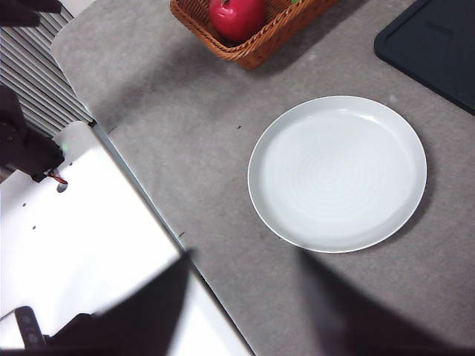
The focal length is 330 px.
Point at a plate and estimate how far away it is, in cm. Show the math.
Pixel: (337, 172)
Endpoints: (248, 174), (426, 174)
Apparent span = 426 - 248 = 178 px
True span ≈ 18.6 cm
Distance from the camera = focal length * true span / apparent span = 330 * 18.6 / 178 = 34.5 cm
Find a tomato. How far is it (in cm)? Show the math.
Pixel: (236, 18)
Endpoints: (211, 21), (263, 21)
Apparent span = 263 - 211 = 52 px
True span ≈ 7.2 cm
Distance from the camera = focal length * true span / apparent span = 330 * 7.2 / 52 = 45.7 cm
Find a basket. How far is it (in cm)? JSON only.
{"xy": [286, 18], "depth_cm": 41.0}
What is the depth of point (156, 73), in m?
0.547
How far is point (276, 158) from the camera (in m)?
0.405
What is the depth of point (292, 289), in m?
0.343
